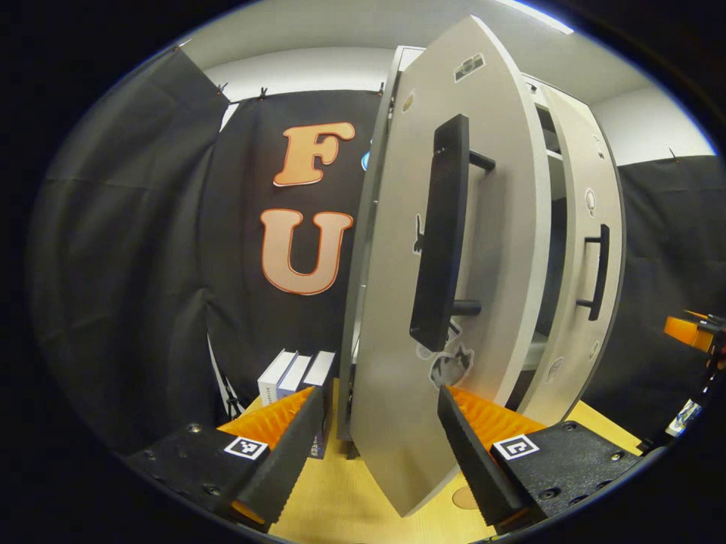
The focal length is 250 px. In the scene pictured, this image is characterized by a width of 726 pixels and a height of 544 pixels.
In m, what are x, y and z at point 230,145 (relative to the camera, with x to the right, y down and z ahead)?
(-0.547, -0.572, 0.738)

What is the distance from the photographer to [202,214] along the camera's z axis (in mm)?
696

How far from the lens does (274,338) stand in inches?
32.49

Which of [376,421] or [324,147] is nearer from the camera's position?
[376,421]

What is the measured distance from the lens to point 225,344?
77.9cm

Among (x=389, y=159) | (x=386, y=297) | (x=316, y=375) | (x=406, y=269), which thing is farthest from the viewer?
(x=316, y=375)

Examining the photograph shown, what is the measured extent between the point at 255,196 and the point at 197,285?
0.413 meters

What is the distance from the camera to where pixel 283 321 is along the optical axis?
813 mm

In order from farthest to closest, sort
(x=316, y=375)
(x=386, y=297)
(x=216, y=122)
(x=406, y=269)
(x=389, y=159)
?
(x=216, y=122)
(x=316, y=375)
(x=389, y=159)
(x=386, y=297)
(x=406, y=269)

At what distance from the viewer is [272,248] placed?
30.96 inches

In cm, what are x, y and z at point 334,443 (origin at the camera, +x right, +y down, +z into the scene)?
(-8.1, 47.0, 44.6)

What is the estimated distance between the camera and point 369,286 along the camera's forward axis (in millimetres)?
320

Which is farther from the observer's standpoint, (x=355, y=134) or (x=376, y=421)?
(x=355, y=134)

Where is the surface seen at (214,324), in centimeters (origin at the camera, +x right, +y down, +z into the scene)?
(-55.1, 21.4, 75.2)

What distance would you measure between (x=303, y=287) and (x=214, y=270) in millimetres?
339

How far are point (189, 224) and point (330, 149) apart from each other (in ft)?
1.880

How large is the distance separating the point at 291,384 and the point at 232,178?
0.819 m

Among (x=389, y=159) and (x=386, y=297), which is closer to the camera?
(x=386, y=297)

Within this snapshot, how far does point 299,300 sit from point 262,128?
32.21 inches

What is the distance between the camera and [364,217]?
0.329m

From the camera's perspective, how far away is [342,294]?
784mm

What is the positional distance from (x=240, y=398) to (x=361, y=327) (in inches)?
35.03

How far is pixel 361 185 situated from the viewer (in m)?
0.762
